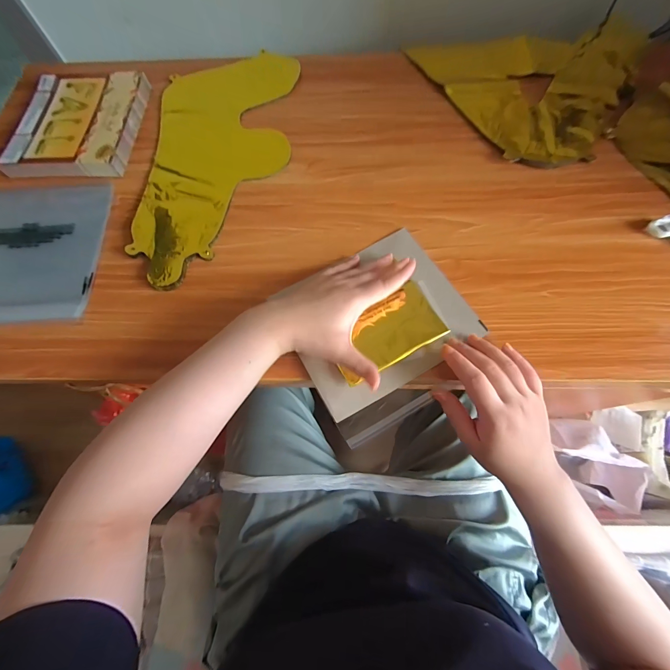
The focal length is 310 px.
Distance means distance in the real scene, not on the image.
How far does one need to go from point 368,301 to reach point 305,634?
1.023 feet

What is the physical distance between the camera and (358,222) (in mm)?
400

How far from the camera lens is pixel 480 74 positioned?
49.2 cm

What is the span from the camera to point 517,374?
300mm

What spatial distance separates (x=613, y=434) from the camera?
34.08 inches

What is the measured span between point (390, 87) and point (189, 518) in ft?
2.57

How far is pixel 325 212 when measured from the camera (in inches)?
16.09

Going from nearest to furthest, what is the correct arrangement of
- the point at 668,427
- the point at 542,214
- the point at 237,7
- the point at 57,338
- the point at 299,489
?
the point at 57,338 < the point at 542,214 < the point at 299,489 < the point at 668,427 < the point at 237,7

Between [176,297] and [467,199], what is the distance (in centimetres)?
38.3

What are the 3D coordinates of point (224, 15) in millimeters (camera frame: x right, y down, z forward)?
(-308, -893, 872)

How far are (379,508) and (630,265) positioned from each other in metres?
0.46

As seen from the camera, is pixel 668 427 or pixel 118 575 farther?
pixel 668 427

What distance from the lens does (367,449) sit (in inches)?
37.06

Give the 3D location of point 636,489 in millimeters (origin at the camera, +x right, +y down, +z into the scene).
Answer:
(688, 354, 712)

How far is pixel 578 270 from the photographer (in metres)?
0.36

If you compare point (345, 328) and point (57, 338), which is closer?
point (345, 328)

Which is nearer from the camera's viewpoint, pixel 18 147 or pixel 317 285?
pixel 317 285

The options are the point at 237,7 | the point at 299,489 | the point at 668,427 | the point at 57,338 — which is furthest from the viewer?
the point at 237,7

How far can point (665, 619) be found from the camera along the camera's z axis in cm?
28.5

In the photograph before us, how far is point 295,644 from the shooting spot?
273 millimetres

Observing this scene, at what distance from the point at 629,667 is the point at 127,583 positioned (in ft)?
1.49

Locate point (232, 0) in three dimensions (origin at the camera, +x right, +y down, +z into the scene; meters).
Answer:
(-0.283, -0.926, 0.863)

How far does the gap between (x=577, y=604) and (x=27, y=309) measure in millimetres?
794
